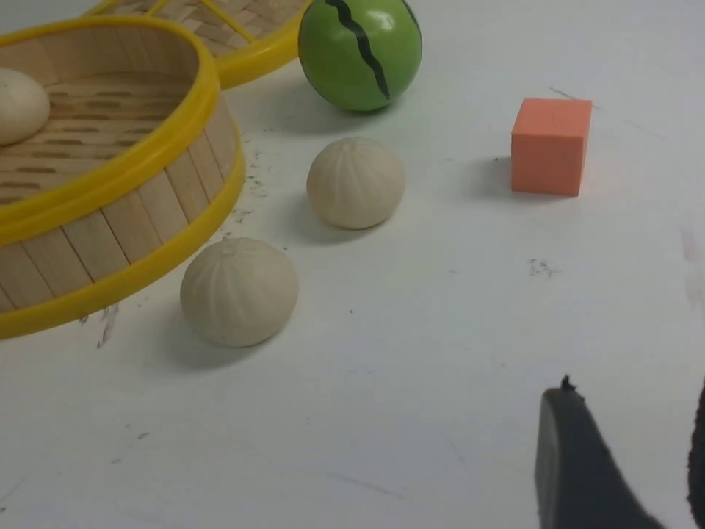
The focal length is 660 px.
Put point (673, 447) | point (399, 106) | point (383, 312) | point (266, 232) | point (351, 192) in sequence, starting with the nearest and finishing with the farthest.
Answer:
1. point (673, 447)
2. point (383, 312)
3. point (351, 192)
4. point (266, 232)
5. point (399, 106)

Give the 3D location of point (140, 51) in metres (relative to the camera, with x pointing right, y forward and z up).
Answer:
(-0.139, 0.446, 0.140)

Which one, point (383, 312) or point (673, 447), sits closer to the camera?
point (673, 447)

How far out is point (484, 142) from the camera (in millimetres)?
379

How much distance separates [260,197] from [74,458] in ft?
0.57

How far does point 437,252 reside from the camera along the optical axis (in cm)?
31.9

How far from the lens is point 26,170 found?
1.294 feet

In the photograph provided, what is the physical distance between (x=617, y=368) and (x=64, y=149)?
0.33 m

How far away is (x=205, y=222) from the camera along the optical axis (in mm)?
356

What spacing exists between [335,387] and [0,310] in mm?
168

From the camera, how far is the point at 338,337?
0.29m

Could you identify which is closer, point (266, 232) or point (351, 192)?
point (351, 192)

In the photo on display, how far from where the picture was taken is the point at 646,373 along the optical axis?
9.65 inches

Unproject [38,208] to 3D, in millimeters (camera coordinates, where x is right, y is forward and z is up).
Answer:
(-136, 296, 24)

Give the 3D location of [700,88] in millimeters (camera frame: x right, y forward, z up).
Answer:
(197, 374, 99)

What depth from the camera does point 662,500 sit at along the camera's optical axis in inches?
8.24

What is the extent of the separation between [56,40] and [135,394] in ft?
0.91

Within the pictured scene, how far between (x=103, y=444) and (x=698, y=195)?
0.29 m

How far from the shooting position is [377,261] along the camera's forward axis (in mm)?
323

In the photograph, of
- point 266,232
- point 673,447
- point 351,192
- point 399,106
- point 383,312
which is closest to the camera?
point 673,447

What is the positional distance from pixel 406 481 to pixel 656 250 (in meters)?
0.15

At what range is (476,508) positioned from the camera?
22.1 centimetres

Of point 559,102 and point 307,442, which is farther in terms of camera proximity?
point 559,102
